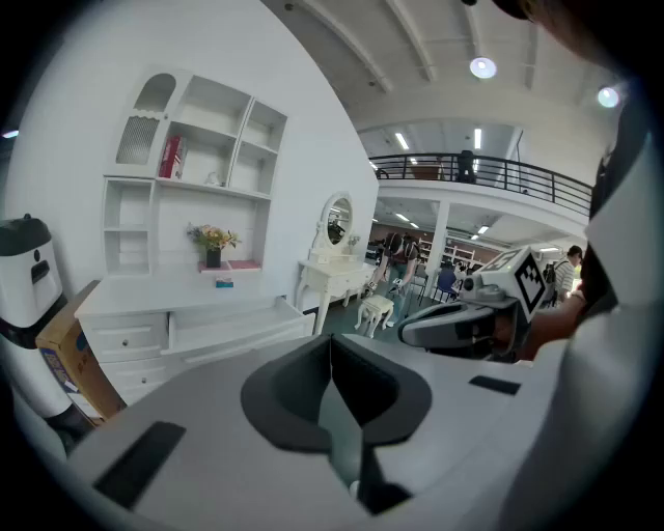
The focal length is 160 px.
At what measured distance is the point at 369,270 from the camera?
189.0 centimetres

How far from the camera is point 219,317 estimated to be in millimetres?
650

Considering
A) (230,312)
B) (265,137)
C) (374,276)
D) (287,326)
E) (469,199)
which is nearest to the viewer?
(287,326)

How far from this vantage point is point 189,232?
78.2cm

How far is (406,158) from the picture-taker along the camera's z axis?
3.813m

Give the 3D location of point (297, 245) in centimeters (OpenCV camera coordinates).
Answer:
(-33.8, -16.9, 155.2)

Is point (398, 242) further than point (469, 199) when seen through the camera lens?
No

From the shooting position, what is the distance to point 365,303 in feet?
5.785

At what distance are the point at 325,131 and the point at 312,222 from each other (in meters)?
1.015

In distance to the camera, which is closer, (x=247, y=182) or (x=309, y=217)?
(x=247, y=182)

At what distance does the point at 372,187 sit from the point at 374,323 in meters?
2.003

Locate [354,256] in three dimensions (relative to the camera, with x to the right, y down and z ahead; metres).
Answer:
(0.319, -0.073, 2.104)

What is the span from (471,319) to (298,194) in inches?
60.08

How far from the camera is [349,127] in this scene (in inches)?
62.79

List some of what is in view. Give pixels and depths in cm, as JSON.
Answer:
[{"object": "drawer", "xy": [231, 322], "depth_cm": 65.4}]

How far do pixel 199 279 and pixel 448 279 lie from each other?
4140 mm

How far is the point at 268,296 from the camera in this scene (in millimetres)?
745

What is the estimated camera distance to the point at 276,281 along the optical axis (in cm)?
95.7
